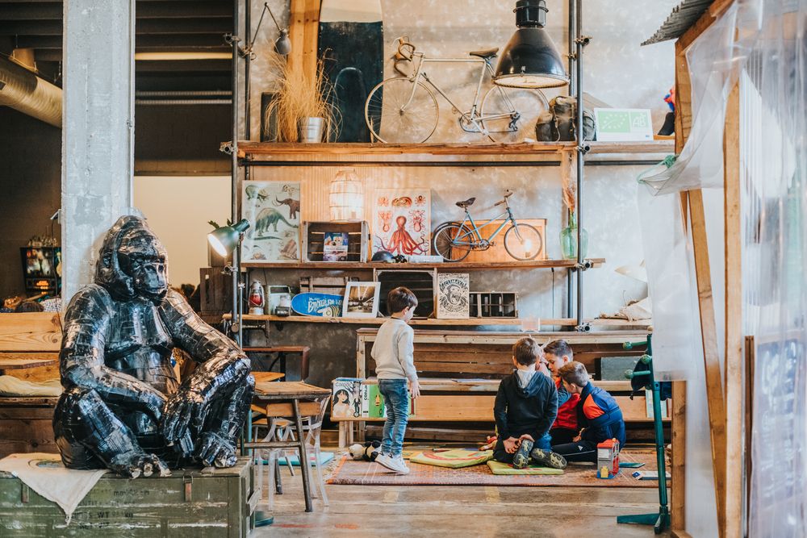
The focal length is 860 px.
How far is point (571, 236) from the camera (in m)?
7.316
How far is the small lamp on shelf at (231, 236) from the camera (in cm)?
525.4
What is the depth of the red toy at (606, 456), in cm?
575.0
